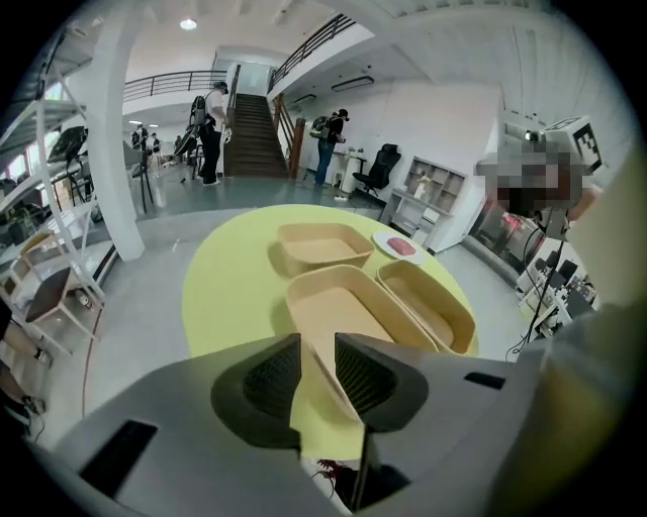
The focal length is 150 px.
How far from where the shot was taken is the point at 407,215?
2.306 meters

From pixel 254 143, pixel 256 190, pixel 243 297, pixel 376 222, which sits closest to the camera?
pixel 243 297

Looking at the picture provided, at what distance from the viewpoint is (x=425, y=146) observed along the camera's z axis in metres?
1.753

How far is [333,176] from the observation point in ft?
10.039

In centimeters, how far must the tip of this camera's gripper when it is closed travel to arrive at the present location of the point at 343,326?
8.0

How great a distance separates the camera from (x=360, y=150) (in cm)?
256.9

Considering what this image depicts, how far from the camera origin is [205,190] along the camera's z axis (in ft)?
5.365

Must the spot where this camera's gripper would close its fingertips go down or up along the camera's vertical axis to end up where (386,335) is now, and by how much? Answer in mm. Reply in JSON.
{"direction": "down", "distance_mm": 46}

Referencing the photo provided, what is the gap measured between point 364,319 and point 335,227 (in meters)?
0.207

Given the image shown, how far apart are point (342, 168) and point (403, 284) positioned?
10.912 feet

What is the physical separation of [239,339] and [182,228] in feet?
5.362

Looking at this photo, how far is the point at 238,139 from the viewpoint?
2744 millimetres

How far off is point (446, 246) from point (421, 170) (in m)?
1.445

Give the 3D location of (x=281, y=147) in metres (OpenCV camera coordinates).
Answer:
(-0.946, -2.767, 3.210)

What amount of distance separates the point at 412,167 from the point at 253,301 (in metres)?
2.814

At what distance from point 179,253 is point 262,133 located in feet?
12.312

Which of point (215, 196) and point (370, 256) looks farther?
point (215, 196)

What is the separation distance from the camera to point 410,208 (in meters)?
2.229

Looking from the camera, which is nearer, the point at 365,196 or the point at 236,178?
the point at 236,178

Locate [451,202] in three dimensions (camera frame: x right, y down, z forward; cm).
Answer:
(182.9, -80.0, 166.1)

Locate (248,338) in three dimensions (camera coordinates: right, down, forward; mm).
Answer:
(-77, 85, 144)

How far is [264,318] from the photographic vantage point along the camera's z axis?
168 mm

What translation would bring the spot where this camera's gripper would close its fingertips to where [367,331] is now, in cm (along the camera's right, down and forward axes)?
(5.3, 3.9, 6.9)

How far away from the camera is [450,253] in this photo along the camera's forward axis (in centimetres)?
240.1

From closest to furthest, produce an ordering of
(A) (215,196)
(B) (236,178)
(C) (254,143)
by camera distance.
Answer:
(A) (215,196) → (B) (236,178) → (C) (254,143)

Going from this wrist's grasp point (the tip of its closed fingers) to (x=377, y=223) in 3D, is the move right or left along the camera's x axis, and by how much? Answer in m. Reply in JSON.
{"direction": "right", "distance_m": 0.200}

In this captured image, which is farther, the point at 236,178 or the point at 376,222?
the point at 236,178
